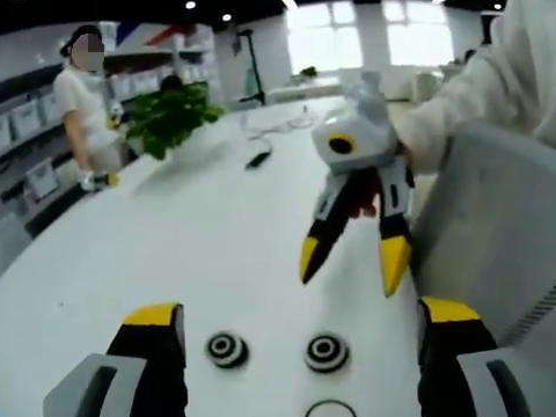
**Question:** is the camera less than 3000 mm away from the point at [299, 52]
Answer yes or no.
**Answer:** no

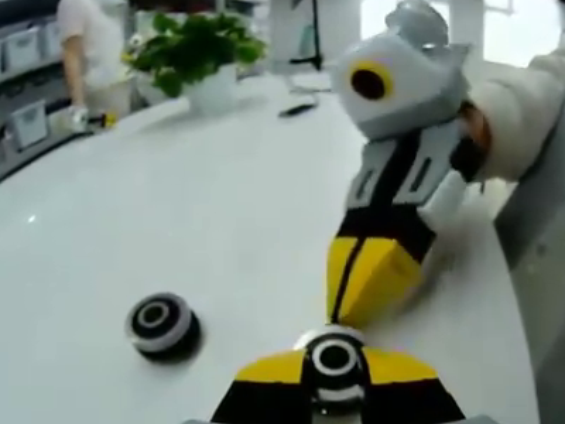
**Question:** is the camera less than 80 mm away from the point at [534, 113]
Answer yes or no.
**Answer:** no

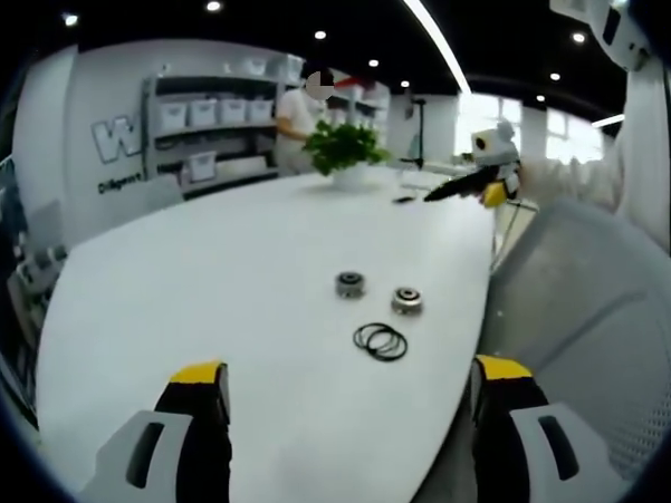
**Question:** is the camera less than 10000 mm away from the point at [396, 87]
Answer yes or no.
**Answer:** yes

